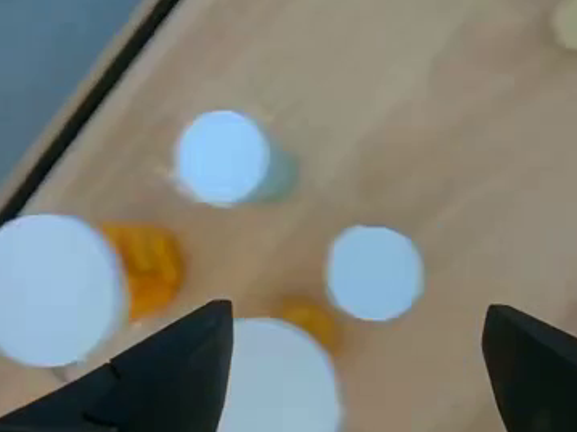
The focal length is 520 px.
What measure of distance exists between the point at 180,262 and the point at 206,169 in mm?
75

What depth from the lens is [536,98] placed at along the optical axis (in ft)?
0.632

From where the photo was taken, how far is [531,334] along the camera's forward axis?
0.270 ft

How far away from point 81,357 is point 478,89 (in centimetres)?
16.6

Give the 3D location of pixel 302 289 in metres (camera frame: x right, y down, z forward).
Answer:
(0.006, 0.030, 0.208)

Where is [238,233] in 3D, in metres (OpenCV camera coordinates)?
(-0.020, 0.007, 0.212)

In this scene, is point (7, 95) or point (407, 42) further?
point (7, 95)

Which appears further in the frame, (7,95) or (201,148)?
(7,95)

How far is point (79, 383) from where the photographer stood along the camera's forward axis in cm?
7.1

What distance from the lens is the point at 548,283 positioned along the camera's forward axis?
193mm

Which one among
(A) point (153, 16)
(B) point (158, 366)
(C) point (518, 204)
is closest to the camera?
(B) point (158, 366)

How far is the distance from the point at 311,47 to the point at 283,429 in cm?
14.1

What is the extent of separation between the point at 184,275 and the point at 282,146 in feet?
0.216

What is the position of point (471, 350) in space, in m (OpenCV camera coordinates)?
(0.072, 0.053, 0.197)

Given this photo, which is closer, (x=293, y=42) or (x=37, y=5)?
(x=293, y=42)

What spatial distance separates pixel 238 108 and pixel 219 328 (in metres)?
0.136

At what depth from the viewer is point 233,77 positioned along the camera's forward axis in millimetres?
211

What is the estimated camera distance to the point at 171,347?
8.1 centimetres

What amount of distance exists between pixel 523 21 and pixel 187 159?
0.136 meters

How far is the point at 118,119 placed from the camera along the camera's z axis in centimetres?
21.8

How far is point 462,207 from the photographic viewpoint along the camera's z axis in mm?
198

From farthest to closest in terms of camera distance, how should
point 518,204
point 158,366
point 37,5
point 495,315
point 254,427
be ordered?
point 37,5, point 518,204, point 254,427, point 495,315, point 158,366

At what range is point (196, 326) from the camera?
0.296ft
